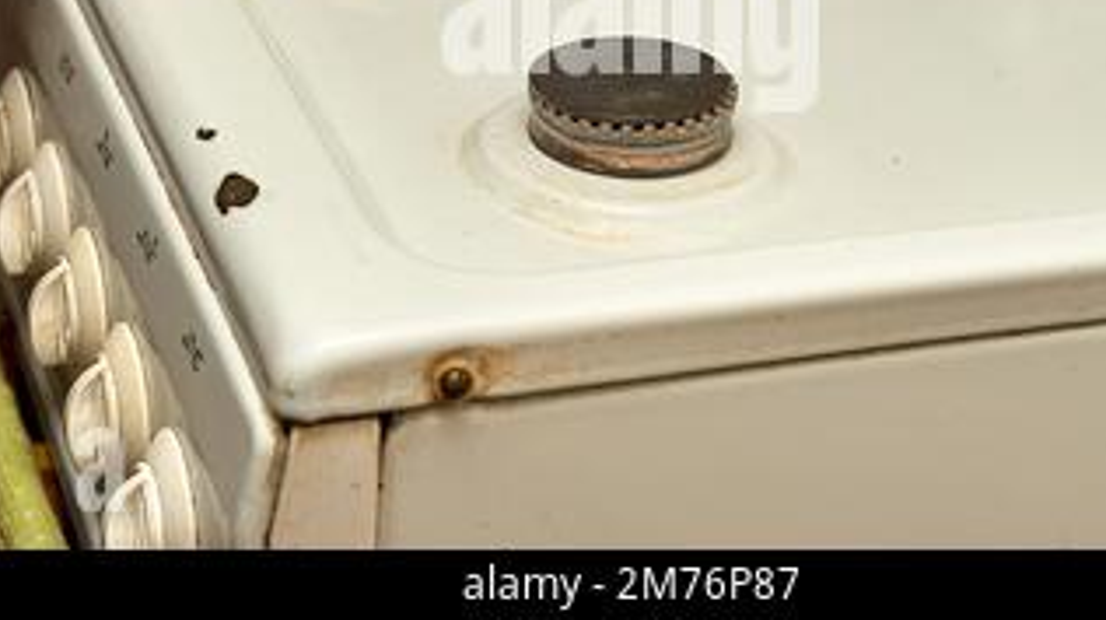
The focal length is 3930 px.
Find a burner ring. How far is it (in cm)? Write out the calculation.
Location: (631, 106)
Endpoints: (530, 103), (733, 113)
Size in the image = √((733 − 530)² + (113 − 103)²) = 203 px
Real size ≈ 8.5 cm
Distance from the camera = focal length × real size / size in the image = 3930 × 8.5 / 203 = 164.6 cm
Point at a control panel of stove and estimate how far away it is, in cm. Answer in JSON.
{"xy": [99, 257], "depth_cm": 174.2}
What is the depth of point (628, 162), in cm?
164.4
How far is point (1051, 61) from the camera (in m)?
1.764
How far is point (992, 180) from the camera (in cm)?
166.5
